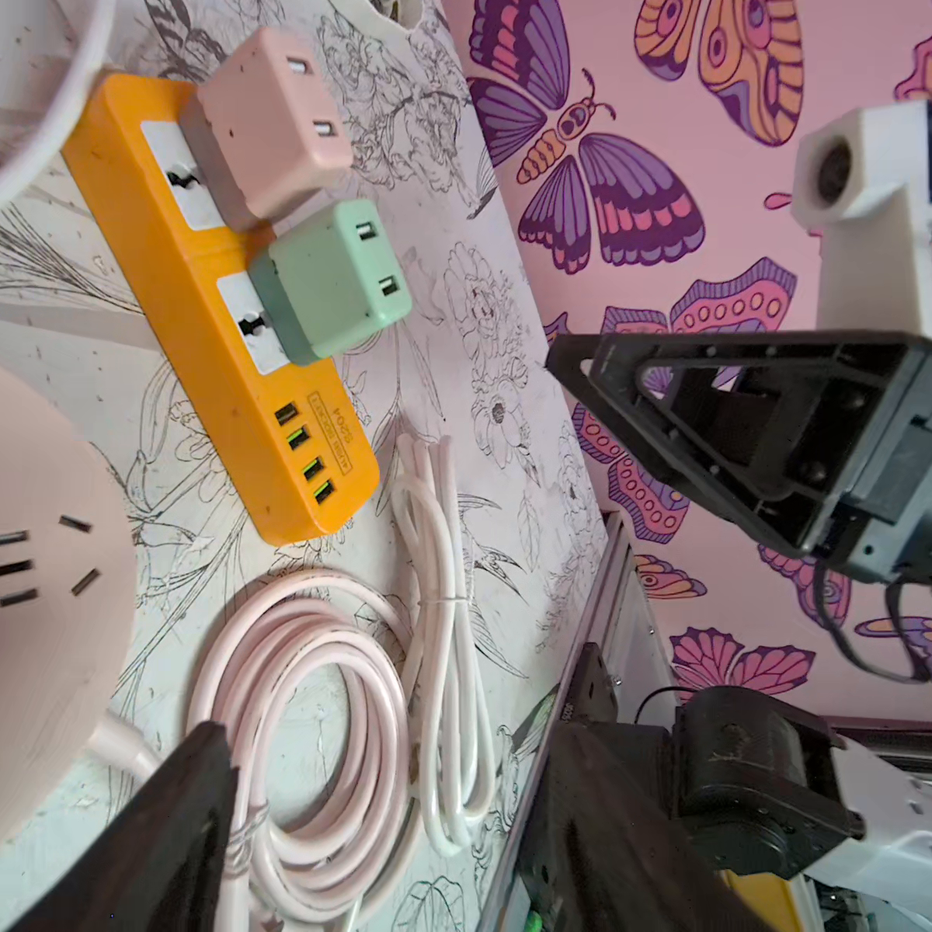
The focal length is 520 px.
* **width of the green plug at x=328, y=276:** 0.05 meters.
